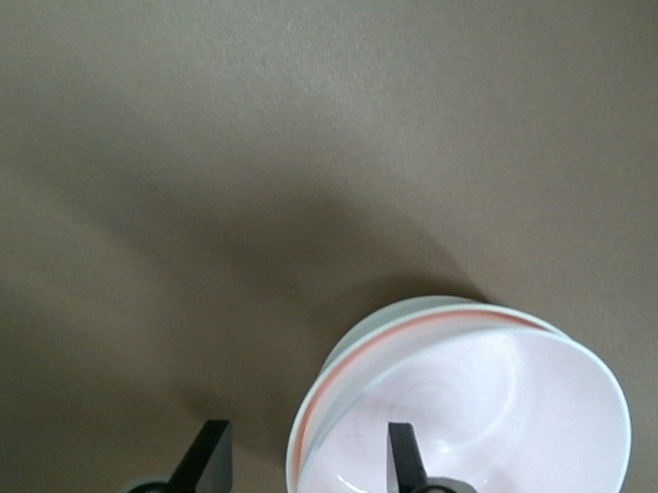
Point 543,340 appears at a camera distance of 8 inches.
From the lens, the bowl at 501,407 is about 9 inches away.
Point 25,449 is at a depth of 9 inches.
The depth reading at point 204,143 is 8 inches.
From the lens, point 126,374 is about 9 inches away.
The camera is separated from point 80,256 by 8 inches.
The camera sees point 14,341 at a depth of 8 inches.
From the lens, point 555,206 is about 8 inches away.
